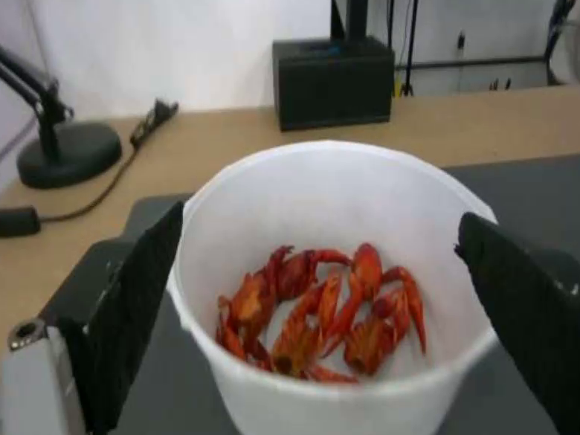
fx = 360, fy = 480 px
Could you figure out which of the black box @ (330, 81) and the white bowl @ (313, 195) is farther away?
The black box.
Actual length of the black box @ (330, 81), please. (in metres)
0.207 m.
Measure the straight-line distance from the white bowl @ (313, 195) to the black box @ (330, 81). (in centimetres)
31.1 cm.
